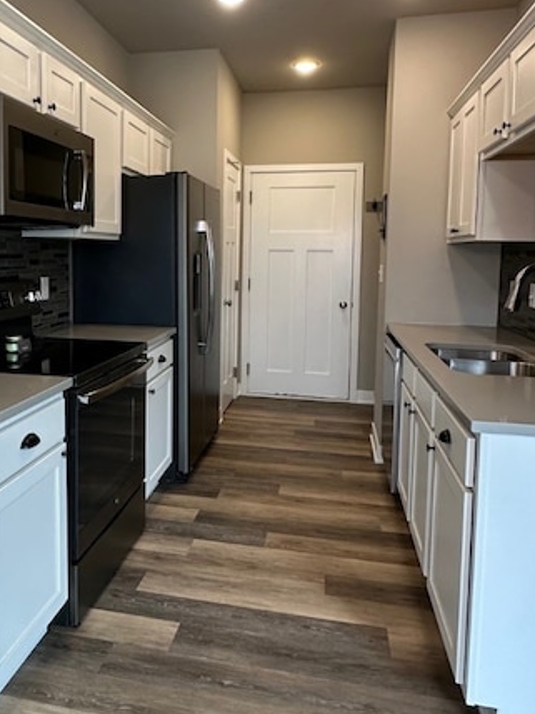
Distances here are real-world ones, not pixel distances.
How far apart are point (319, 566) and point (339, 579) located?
0.39 ft

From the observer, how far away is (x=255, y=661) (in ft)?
6.90

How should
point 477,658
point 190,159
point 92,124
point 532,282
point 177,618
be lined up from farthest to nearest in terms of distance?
point 190,159 → point 532,282 → point 92,124 → point 177,618 → point 477,658

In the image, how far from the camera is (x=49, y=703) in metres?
1.83

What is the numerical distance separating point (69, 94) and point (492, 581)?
2.49 meters

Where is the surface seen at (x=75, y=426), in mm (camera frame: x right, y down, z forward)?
(-675, 230, 1987)

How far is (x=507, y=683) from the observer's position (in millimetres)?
1801

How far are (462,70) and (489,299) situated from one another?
1439mm

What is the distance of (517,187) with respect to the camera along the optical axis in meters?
2.94

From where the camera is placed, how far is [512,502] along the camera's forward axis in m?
1.71

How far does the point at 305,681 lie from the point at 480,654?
0.57 meters

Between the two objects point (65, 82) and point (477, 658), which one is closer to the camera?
point (477, 658)

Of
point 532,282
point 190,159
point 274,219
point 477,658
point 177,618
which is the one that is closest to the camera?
point 477,658

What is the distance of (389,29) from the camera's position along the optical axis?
3723 millimetres

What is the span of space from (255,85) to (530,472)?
435 centimetres

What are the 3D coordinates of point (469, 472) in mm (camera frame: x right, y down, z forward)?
(559, 315, 1766)

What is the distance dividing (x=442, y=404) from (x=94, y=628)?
1500 millimetres

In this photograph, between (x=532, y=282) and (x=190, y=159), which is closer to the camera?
(x=532, y=282)

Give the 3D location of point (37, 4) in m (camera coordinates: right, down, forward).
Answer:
(-1.19, -1.83, 2.72)

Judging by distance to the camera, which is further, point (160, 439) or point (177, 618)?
point (160, 439)

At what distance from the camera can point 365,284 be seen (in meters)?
5.31

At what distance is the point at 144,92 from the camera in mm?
4111

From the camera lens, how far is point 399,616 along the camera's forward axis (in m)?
2.40
